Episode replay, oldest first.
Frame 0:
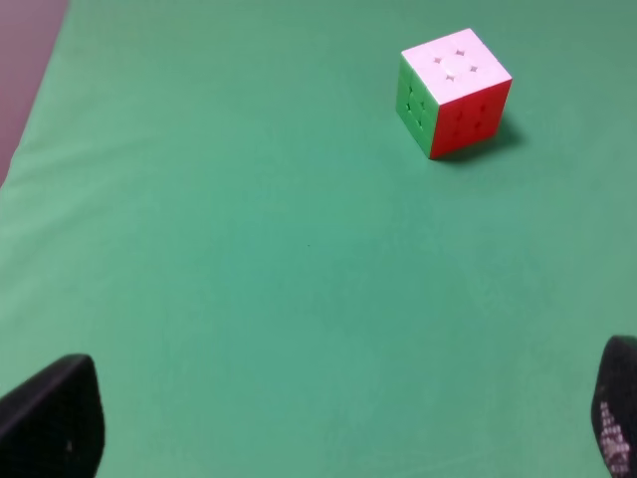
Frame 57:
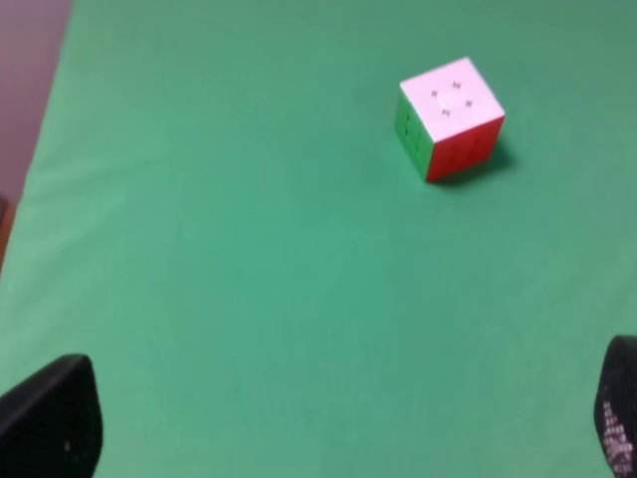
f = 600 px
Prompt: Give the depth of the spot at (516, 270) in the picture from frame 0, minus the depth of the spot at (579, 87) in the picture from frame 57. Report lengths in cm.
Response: -9.9

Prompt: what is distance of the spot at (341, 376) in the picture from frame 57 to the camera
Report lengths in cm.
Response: 39.8

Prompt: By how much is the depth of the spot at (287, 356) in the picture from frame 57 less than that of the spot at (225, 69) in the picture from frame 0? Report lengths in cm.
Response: 8.5

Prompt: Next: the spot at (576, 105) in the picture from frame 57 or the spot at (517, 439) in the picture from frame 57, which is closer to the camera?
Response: spot at (517, 439) in the picture from frame 57

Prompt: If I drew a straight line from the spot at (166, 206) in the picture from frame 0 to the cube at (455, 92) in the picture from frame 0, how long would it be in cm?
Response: 20.8

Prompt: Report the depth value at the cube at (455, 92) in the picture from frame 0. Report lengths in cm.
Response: 39.4

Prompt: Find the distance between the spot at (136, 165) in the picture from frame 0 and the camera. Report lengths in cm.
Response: 43.9

